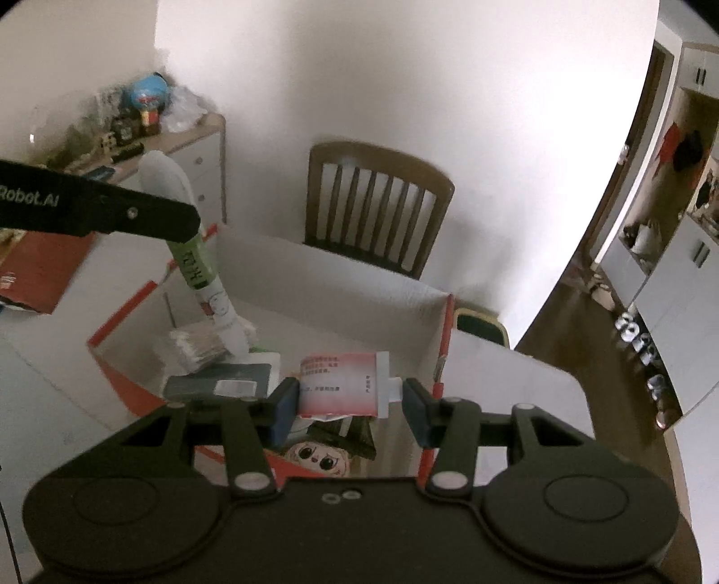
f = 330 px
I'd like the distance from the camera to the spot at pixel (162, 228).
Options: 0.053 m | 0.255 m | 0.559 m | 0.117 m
0.117 m
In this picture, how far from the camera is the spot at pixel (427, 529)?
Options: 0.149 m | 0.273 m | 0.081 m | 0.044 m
0.044 m
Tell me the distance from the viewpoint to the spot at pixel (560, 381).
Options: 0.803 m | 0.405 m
0.405 m
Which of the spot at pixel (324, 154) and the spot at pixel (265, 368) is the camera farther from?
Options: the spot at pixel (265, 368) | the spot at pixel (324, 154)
the spot at pixel (324, 154)
